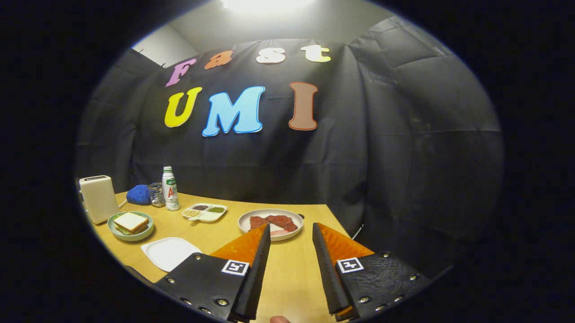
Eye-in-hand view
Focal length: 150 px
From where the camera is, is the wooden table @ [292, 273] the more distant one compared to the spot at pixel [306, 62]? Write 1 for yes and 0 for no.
0
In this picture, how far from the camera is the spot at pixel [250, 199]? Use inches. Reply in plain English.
The camera sees the spot at pixel [250, 199] at a depth of 27 in.
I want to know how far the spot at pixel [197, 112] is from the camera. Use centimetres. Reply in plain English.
Looking through the camera, the spot at pixel [197, 112] is about 66 cm away.
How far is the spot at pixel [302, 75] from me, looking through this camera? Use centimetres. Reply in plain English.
The spot at pixel [302, 75] lies at roughly 66 cm from the camera.
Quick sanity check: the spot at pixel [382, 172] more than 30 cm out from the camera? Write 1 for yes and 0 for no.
1
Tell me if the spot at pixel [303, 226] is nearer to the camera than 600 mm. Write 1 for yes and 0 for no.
1
